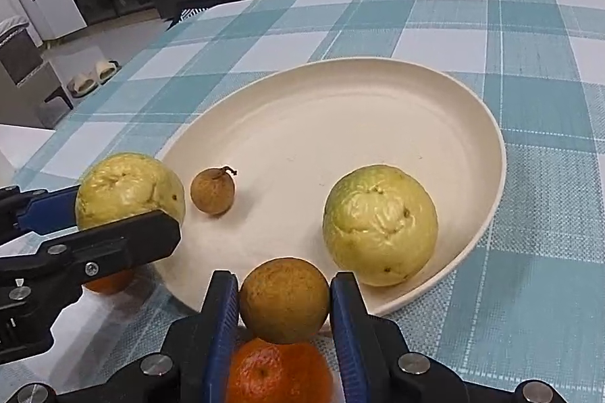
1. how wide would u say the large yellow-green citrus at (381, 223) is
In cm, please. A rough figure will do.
5 centimetres
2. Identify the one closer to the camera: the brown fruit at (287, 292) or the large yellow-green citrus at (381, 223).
the brown fruit
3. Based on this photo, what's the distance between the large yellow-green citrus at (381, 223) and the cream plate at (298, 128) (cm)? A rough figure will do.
15 centimetres
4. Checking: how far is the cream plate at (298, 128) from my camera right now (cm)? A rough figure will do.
29 centimetres
